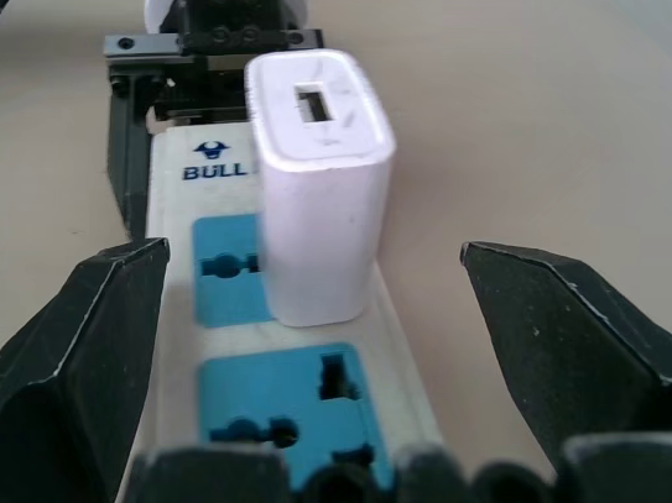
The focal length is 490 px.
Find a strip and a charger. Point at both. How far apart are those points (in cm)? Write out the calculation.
Strip: pixel (296, 405), depth ≈ 10.0 cm
Charger: pixel (321, 188), depth ≈ 9.3 cm
Gap in the image plane ≈ 4.5 cm
Depth gap = 10.0 - 9.3 = 0.7 cm
Distance = √(gap in the image plane² + depth gap²) = √(4.5² + 0.7²) = 4.6 cm
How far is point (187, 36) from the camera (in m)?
0.169
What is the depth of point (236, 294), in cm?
12.2
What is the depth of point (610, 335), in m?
0.063
